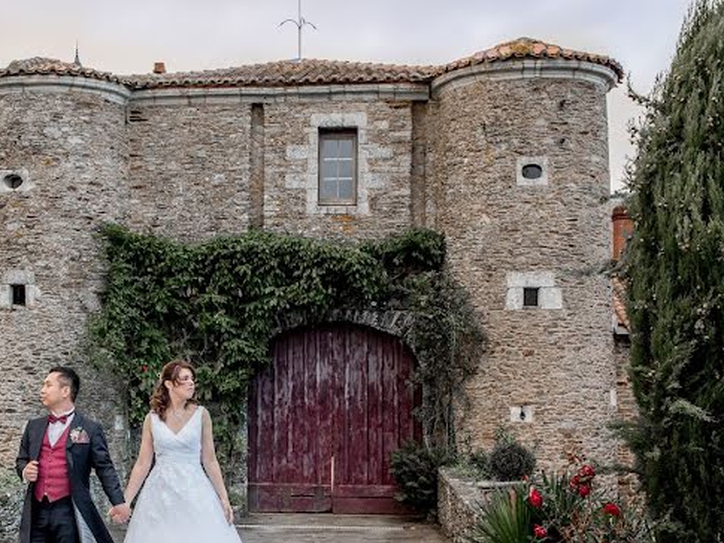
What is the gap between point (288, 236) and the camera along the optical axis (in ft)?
60.5

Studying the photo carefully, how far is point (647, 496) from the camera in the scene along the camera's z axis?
401 inches

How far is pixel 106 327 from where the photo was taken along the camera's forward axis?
1766 centimetres

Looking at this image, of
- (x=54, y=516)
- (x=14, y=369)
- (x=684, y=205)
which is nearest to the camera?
(x=54, y=516)

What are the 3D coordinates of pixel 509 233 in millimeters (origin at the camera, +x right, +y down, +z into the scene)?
(1947, -500, 17735)

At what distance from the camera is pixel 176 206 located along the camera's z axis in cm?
1848

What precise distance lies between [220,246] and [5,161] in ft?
10.4

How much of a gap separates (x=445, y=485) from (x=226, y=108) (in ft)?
20.3

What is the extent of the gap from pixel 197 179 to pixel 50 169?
6.90 ft

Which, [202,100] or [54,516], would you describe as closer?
[54,516]

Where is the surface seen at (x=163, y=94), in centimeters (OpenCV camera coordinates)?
(-282, -251, 1861)

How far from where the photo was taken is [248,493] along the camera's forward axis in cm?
1839

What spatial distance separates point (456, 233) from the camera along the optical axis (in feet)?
59.4

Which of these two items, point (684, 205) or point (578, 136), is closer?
point (684, 205)

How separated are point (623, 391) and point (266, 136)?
6.28 metres

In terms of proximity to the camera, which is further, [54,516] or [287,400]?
[287,400]

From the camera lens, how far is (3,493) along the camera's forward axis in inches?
555

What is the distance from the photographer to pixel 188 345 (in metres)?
18.3

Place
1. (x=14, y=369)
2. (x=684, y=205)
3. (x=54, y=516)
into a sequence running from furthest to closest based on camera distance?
(x=14, y=369)
(x=684, y=205)
(x=54, y=516)

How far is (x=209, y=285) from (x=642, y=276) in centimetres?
890

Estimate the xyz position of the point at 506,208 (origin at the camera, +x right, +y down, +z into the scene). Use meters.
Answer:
(1.91, -0.84, 17.78)

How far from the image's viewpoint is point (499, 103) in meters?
17.9

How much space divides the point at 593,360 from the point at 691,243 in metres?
8.01
